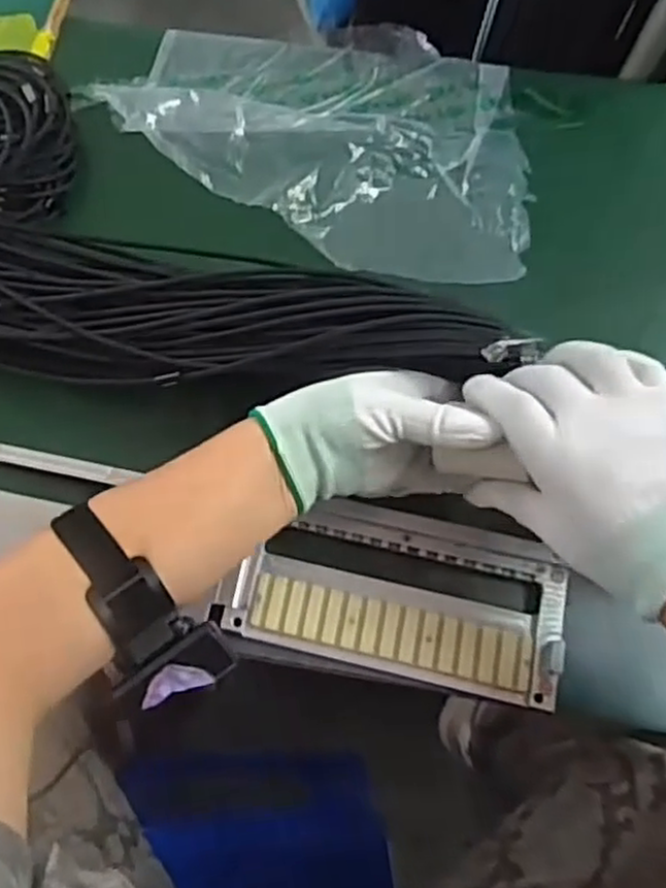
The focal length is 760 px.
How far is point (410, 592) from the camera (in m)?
0.471
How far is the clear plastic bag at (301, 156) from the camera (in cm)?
59.8
